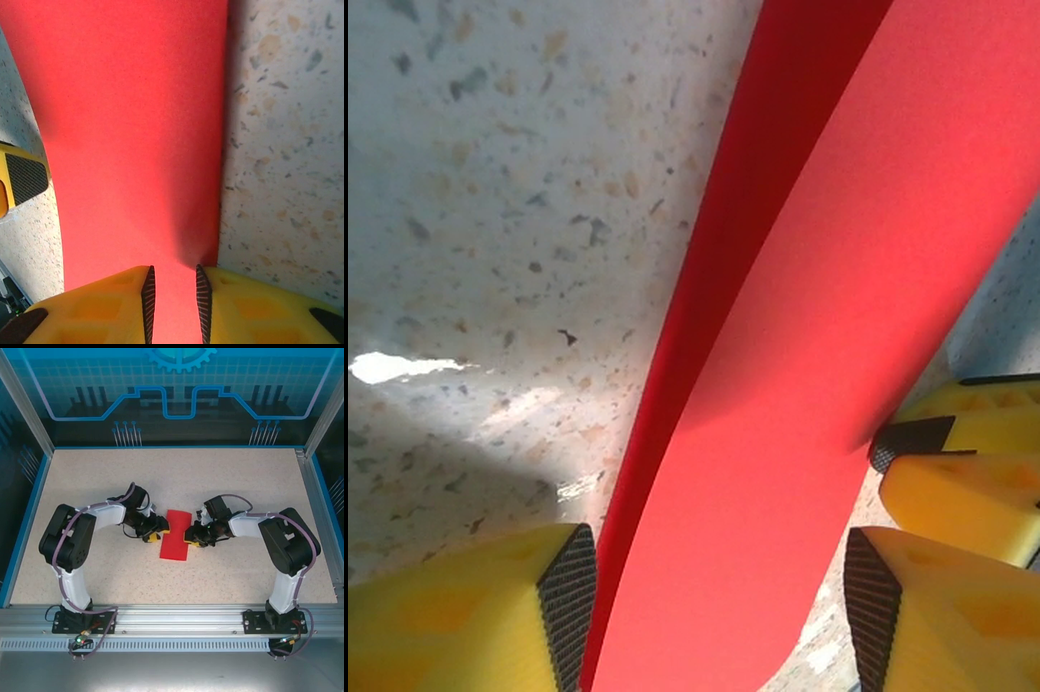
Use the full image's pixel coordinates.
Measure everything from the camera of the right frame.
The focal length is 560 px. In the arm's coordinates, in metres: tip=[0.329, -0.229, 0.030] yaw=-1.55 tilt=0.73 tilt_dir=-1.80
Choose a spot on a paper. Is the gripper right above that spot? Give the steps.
Paper: pixel (827, 318)
Spot straight below the gripper: (665, 496)
Offset right in the picture ≈ 0.039 m
Offset up in the picture ≈ 0.022 m
Picture right, in the arm's axes = (cos(yaw), sin(yaw)) = (cos(-1.55), sin(-1.55)) = (0.021, -1.000)
Picture up, in the arm's axes = (-sin(yaw), cos(yaw)) = (1.000, 0.021)
Move = offset right × picture right + offset up × picture up = 0.039 × (0.021, -1.000) + 0.022 × (1.000, 0.021) = (0.023, -0.039) m
Goal = tip + move = (0.329, -0.229) + (0.023, -0.039) = (0.352, -0.268) m
Distance to move = √(0.023² + (-0.039)²) = 0.045 m
Lined up (within 0.02 m)? 0.045 ≥ 0.02, so no
